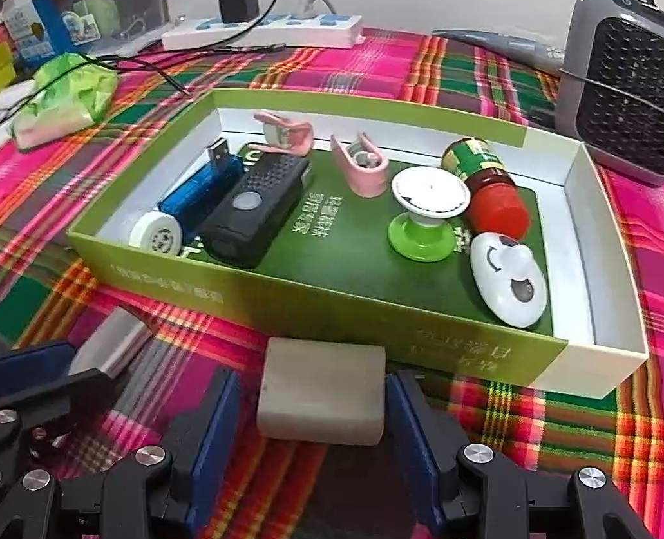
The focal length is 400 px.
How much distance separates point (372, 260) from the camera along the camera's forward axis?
178 millimetres

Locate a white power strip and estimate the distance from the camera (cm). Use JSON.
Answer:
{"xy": [261, 31], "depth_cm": 39.4}

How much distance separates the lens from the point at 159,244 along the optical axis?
16.6cm

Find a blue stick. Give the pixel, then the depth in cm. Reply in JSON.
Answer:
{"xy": [196, 189], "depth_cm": 18.1}

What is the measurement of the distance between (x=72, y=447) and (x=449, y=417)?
0.137 m

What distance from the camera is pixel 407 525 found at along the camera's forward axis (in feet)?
0.349

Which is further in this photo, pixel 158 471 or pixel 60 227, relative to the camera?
pixel 60 227

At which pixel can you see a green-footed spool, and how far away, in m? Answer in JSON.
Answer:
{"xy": [422, 214], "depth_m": 0.154}

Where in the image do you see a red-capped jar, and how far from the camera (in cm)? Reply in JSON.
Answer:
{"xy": [489, 182], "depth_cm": 17.0}

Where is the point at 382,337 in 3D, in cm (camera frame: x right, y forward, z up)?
(1.7, 13.4, -2.3)

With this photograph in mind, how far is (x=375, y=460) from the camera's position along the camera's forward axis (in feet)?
0.398

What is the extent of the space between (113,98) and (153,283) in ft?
0.965

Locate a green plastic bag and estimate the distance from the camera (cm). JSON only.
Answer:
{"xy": [67, 98], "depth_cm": 26.5}

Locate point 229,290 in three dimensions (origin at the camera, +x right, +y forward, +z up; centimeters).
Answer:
(-3.6, 13.8, -0.7)

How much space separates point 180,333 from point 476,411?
121 mm

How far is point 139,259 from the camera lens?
5.55 inches

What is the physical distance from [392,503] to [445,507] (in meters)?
0.053

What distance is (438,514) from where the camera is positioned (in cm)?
6.6

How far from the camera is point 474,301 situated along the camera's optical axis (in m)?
0.162

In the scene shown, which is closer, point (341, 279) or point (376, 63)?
point (341, 279)

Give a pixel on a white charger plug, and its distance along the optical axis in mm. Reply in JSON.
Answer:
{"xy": [322, 391], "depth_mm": 118}

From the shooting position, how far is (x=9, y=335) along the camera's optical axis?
151 mm

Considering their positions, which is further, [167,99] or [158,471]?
[167,99]
